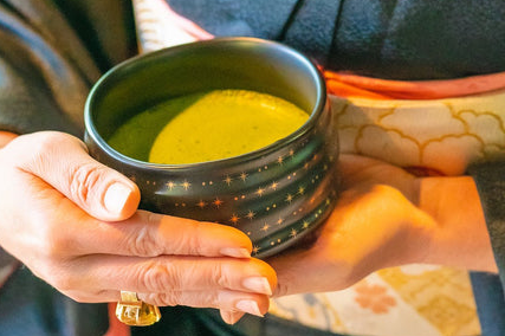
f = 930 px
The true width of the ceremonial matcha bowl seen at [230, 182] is 116 mm.
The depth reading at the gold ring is 455 mm.
